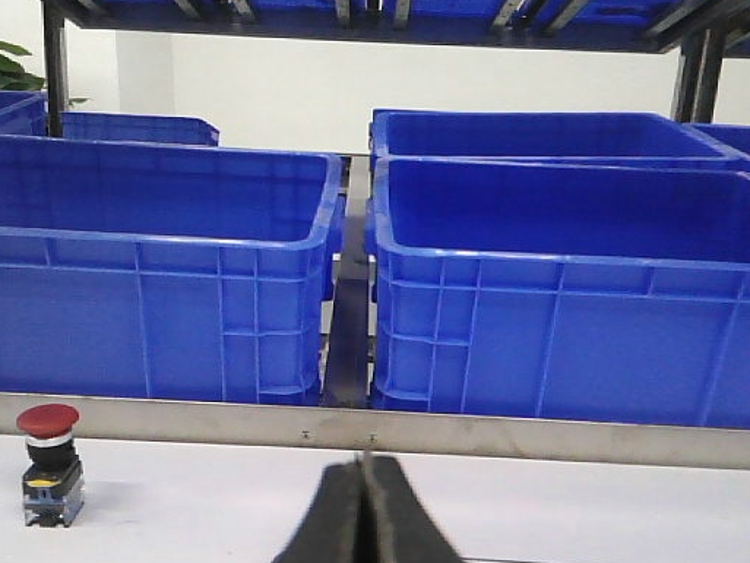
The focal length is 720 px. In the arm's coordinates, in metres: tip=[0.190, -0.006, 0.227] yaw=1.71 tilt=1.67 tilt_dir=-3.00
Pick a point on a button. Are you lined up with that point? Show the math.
Button: at (48, 462)
Where the gripper would land if lowered vertically: below the image
Error right in the image ≈ -0.202 m
Error up in the image ≈ 0.327 m
Image right, in the arm's axes = (cos(yaw), sin(yaw)) = (cos(1.71), sin(1.71)) = (-0.139, 0.990)
Image up, in the arm's axes = (-sin(yaw), cos(yaw)) = (-0.990, -0.139)
Move = error right * image right + error up * image up = -0.202 * (-0.139, 0.990) + 0.327 * (-0.990, -0.139) = (-0.296, -0.245) m
Goal = tip + move = (0.190, -0.006) + (-0.296, -0.245) = (-0.106, -0.251) m
Distance to move = sqrt((-0.296)^2 + (-0.245)^2) = 0.384 m
Lined up (within 0.02 m)? 0.384 >= 0.02, so no
